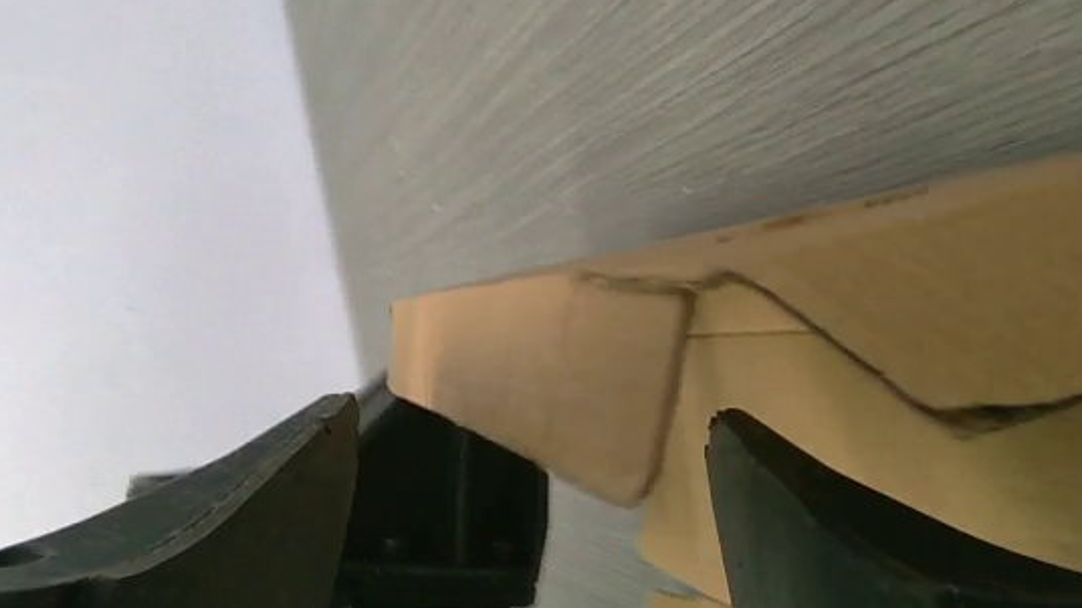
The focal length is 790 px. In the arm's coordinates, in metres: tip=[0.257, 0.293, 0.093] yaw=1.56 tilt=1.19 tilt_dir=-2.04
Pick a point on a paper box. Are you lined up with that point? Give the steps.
Paper box: pixel (562, 370)
Going straight down, the gripper lands at: (845, 349)
Error right in the picture ~ 0.012 m, after correcting for the viewing angle (in raw pixels, the point is left of the landing spot)
Error up in the picture ~ 0.017 m, after correcting for the viewing angle (in raw pixels, the point is below the landing spot)
Picture right, in the arm's axes = (cos(yaw), sin(yaw)) = (cos(1.56), sin(1.56)) = (0.011, 1.000)
Picture up, in the arm's axes = (-sin(yaw), cos(yaw)) = (-1.000, 0.011)
Move = error right * picture right + error up * picture up = 0.012 * (0.011, 1.000) + 0.017 * (-1.000, 0.011) = (-0.017, 0.012) m
New position = tip + move = (0.257, 0.293) + (-0.017, 0.012) = (0.240, 0.305) m
Distance to move = sqrt((-0.017)**2 + 0.012**2) = 0.021 m
Lined up (within 0.02 m)? 0.021 >= 0.02, so no
